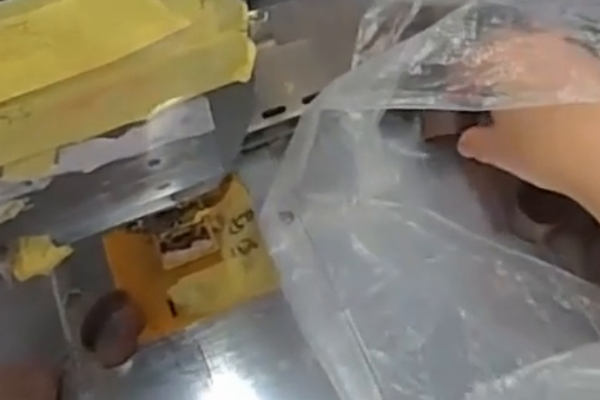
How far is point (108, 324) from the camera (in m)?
0.380
